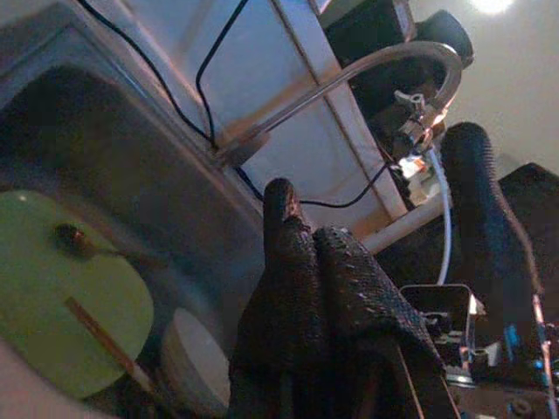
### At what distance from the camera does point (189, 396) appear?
About 42.0 centimetres from the camera.

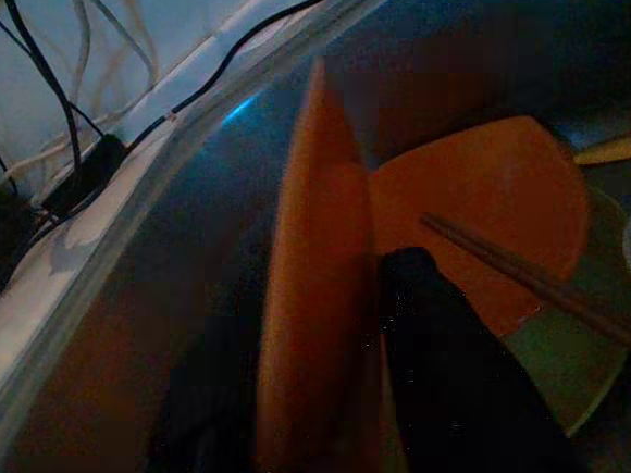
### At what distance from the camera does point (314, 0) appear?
About 35.9 centimetres from the camera.

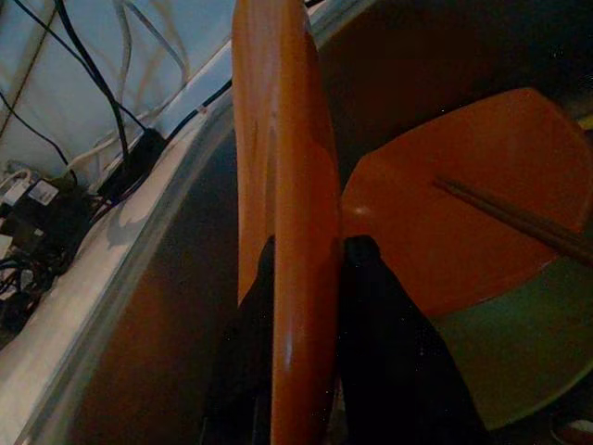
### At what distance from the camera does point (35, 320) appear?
About 47.5 centimetres from the camera.

